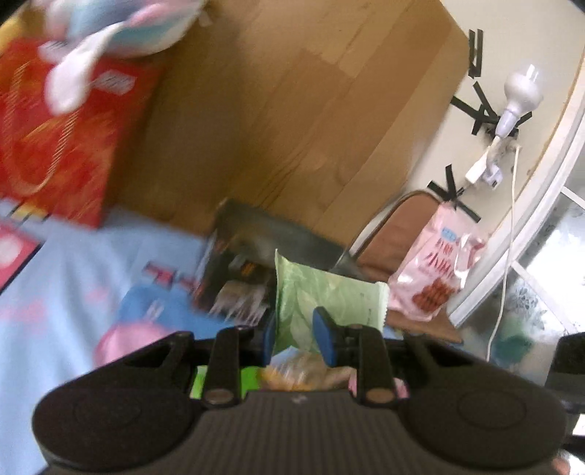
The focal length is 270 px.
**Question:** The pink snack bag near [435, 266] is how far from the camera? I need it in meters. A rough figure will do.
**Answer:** 0.45 m

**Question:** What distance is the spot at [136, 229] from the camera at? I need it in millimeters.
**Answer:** 297 mm

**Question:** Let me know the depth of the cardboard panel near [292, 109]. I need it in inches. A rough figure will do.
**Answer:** 13 in

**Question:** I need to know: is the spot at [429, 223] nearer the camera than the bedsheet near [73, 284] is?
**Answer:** nope

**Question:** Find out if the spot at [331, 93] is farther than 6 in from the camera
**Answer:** yep

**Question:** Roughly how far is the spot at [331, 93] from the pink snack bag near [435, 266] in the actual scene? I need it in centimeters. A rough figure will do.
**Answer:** 34 cm

